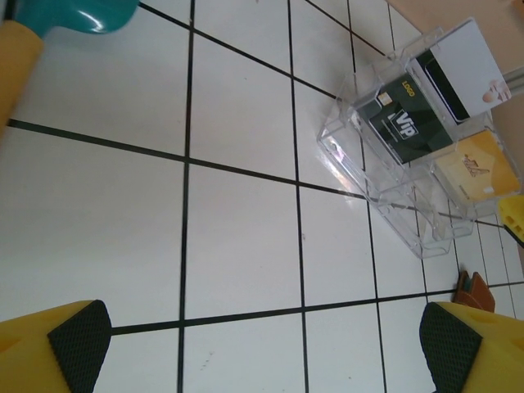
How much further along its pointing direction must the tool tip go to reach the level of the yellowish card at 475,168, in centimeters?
24.6 centimeters.
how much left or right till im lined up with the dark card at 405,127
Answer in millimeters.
133 millimeters right.
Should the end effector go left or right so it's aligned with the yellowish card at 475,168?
Right.
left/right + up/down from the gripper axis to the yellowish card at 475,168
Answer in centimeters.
22.1 centimeters right, 4.8 centimeters down.
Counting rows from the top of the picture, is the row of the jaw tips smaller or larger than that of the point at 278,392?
Smaller.
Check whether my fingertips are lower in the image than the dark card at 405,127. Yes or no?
Yes.
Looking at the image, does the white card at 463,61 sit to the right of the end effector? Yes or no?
Yes.
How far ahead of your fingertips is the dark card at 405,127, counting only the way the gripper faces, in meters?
0.231 meters.
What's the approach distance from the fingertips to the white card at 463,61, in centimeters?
24.2 centimeters.
